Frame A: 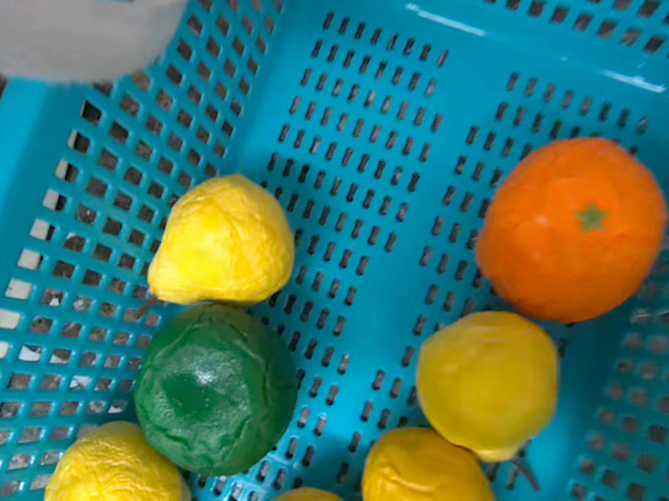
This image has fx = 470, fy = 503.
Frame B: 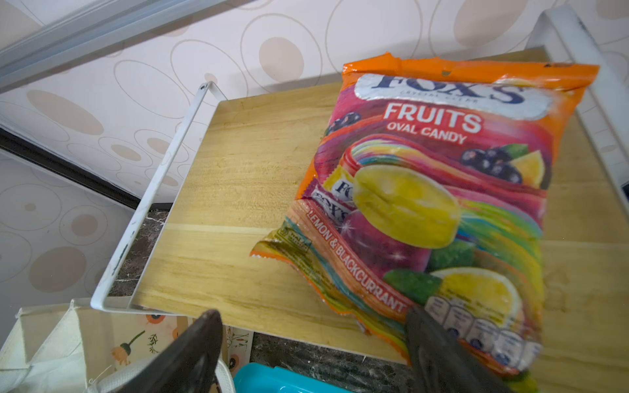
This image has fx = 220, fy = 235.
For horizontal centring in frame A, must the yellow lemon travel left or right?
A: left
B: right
B

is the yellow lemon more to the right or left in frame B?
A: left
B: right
B

